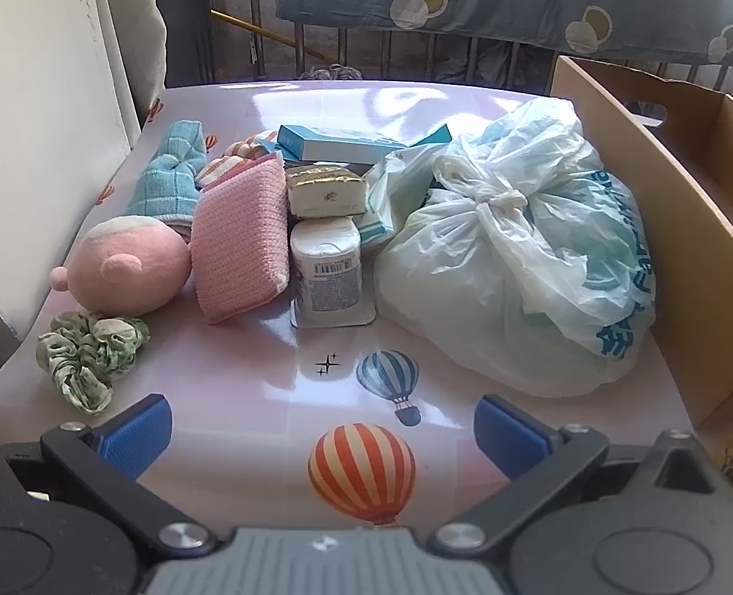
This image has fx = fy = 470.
What depth would a depth sensor at the camera report for pixel <189, 117>?
[A] 26.7cm [B] 13.5cm [C] 6.8cm [D] 52.8cm
D
What depth would a depth sensor at the camera report for the desk located at <255, 382>?
[A] 59.9cm [B] 6.3cm [C] 28.3cm [D] 13.3cm
C
What depth would a depth sensor at the camera report for pixel <392, 33>?
[A] 140.9cm [B] 77.6cm [C] 255.7cm
A
What depth would a depth sensor at the camera report for pixel <326, 335>?
[A] 53.7cm [B] 31.1cm
B
What depth would a depth sensor at the camera report for pixel <518, 200>?
[A] 133.4cm [B] 288.6cm [C] 61.6cm [D] 28.5cm
D
